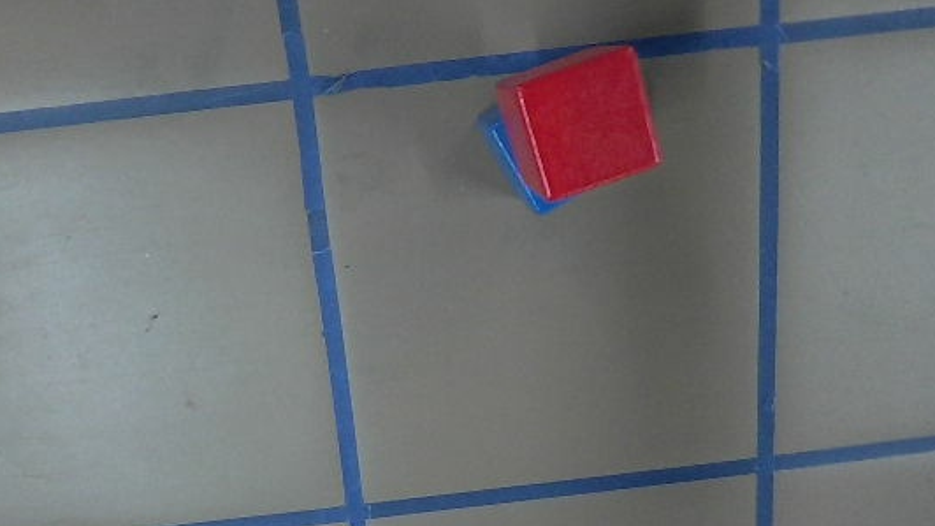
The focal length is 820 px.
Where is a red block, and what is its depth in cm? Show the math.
Pixel: (573, 111)
Edge pixels: (560, 60), (601, 184)
Size in pixels = sqrt((601 - 560)^2 + (184 - 60)^2) = 131 px
Real size: about 5.2 cm
Distance = focal length * real size / size in pixels = 820 * 5.2 / 131 = 32.5 cm
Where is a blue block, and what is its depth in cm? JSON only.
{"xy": [492, 124], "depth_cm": 38.1}
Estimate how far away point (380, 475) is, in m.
0.465
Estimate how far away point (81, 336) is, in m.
0.438
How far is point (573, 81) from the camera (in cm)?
32.0
